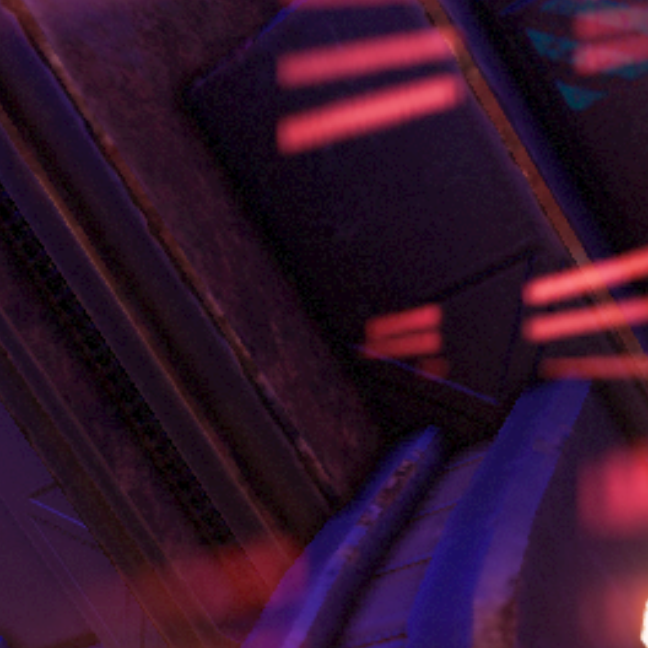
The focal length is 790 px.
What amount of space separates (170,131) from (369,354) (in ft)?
1.23

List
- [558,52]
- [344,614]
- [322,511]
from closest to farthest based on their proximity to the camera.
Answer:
1. [344,614]
2. [558,52]
3. [322,511]

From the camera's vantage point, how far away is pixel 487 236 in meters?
0.89

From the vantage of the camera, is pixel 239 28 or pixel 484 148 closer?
pixel 484 148

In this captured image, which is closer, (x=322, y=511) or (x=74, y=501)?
(x=322, y=511)

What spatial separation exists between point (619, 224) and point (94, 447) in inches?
28.5

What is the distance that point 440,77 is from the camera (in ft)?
2.75

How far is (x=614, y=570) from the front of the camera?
2.51ft

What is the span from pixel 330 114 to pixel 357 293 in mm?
232

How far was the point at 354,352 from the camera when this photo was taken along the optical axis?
1.07 metres

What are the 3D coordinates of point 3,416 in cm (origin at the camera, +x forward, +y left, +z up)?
(152, 51, -14)

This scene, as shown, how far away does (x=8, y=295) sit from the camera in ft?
3.63

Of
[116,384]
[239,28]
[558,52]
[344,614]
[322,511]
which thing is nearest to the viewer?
[344,614]

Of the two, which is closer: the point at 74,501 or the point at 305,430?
the point at 305,430

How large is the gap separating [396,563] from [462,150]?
0.45m

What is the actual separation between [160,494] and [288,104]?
1.79 feet

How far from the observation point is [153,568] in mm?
1158

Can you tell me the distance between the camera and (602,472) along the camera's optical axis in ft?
2.69

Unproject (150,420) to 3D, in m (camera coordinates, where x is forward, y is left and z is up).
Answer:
(1.13, 0.21, -0.12)

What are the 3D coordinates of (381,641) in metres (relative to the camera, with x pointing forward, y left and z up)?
(0.77, -0.06, -0.28)

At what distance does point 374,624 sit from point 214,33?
2.68 ft

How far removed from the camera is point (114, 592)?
157cm

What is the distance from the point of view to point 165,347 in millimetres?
1001
